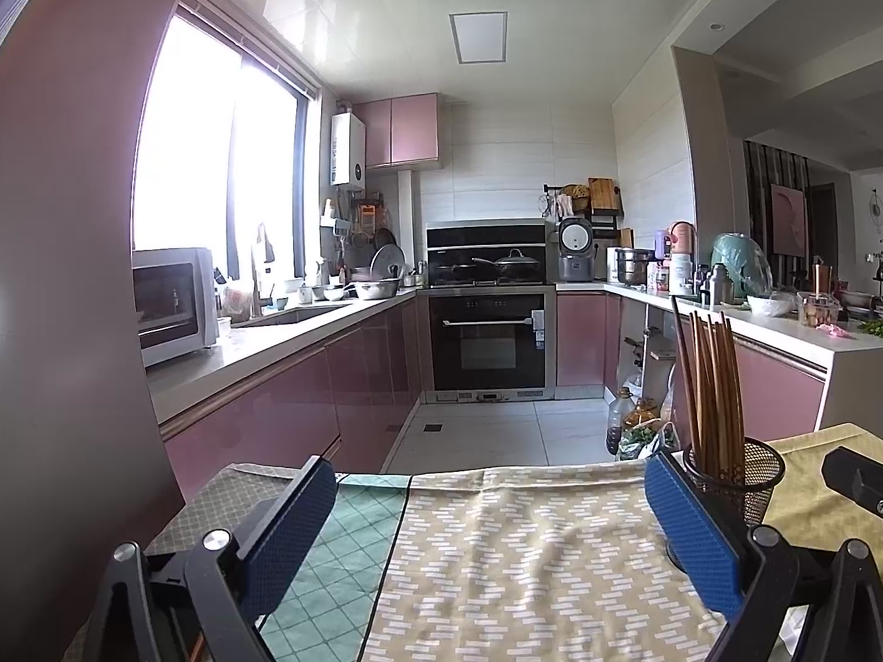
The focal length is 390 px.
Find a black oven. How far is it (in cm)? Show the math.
Location: (490, 342)
Edge pixels: (431, 344), (554, 343)
Size in the image = sqrt((554 - 431)**2 + (344 - 343)**2) = 123 px
Physical size ~ 82.5 cm
Depth = focal length * physical size / size in the image = 390 * 82.5 / 123 = 261.6 cm
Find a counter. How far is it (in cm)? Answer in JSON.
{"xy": [267, 345], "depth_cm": 81.9}
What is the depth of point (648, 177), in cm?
222.5
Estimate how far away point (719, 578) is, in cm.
6.1
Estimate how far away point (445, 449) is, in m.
2.009
